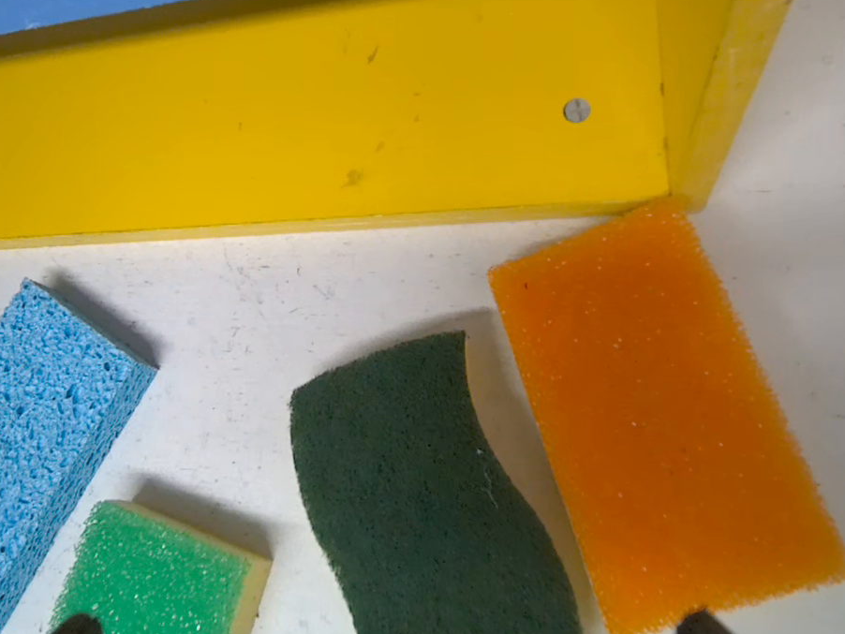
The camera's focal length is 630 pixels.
### Suppose the orange sponge at [684, 478] moved straight down the image without any sideways drift. Would it end up in the left half of the frame?
No

### If a divider is placed between the light blue sponge at [9, 454] and the orange sponge at [684, 478], on which side of it in the image does the light blue sponge at [9, 454] end up, left or right?
Left

### Suppose the light blue sponge at [9, 454] and the dark-green sponge at [434, 540] swapped spots. In the image, which side of the dark-green sponge at [434, 540] would the light blue sponge at [9, 454] then be on: right or left?
Right

